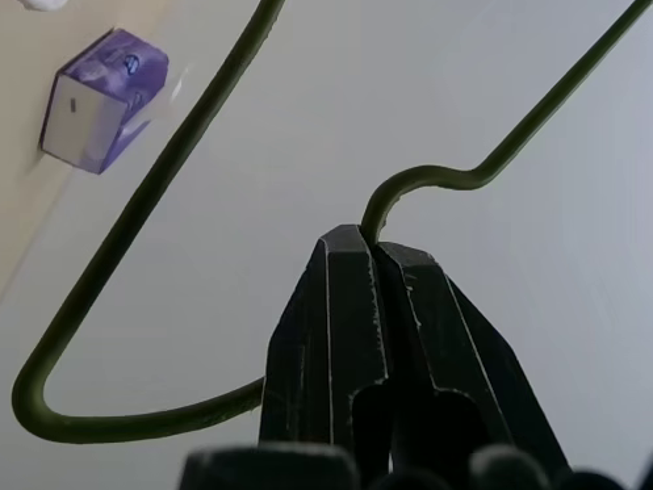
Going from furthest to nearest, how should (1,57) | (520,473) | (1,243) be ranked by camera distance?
(1,243)
(1,57)
(520,473)

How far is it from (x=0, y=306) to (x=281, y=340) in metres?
0.632

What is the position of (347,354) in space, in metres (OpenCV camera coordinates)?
(0.003, 0.013, 0.063)

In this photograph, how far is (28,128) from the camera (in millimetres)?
412

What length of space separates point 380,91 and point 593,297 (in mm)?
402

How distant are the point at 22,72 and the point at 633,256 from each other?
74.6 cm

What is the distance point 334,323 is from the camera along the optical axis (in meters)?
0.067

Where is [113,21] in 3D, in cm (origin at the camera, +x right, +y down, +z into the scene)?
(-20.3, -21.3, 48.2)

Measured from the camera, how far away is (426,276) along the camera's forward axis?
7.5 cm

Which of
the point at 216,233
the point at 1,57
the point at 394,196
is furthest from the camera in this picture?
the point at 216,233

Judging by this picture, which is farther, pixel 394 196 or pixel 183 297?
pixel 183 297

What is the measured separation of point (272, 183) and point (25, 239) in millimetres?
292

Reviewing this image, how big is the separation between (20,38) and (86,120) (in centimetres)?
11.7

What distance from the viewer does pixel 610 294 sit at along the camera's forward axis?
0.698m

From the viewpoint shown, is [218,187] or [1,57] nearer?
[1,57]

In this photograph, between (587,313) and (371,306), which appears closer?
(371,306)

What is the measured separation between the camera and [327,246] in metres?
0.081

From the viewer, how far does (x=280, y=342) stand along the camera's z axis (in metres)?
0.069

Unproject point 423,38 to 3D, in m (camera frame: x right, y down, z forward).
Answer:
(0.142, -0.302, 0.741)

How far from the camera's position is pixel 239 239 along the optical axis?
65.3cm

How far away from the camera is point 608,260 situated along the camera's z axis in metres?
0.699

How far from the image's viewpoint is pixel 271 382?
6.5cm
